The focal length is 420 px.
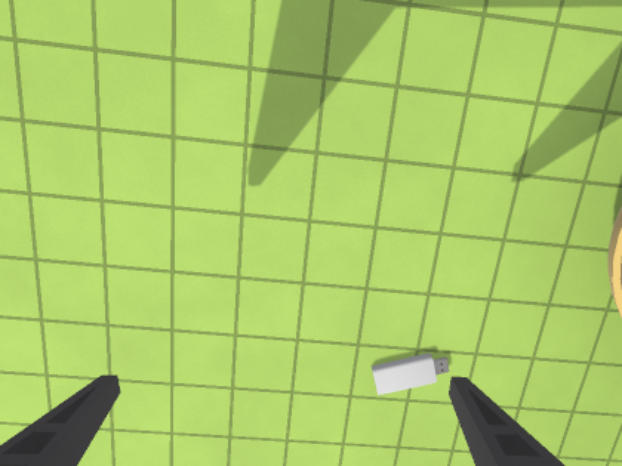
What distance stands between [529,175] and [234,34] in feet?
0.44

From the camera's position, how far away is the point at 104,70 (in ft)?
0.56

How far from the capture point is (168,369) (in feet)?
0.67

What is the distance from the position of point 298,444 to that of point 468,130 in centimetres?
17.5

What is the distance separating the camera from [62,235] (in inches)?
7.35

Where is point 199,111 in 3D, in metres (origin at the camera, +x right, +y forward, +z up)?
(-0.045, 0.174, 0.049)

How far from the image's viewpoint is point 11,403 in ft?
0.68

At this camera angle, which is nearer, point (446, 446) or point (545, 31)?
point (545, 31)

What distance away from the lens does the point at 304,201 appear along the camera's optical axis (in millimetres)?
184

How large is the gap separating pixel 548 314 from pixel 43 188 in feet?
0.77

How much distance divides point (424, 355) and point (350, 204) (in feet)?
0.27

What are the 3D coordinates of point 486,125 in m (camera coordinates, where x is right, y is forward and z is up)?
(0.073, 0.176, 0.045)

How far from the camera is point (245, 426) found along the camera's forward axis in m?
0.21

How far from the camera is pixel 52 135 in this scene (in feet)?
0.58

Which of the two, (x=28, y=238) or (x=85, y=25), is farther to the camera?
(x=28, y=238)

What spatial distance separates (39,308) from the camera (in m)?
0.20

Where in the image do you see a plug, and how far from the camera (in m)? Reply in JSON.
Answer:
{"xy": [408, 373], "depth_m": 0.200}

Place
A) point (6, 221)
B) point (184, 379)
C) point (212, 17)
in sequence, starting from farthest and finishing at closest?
1. point (184, 379)
2. point (6, 221)
3. point (212, 17)
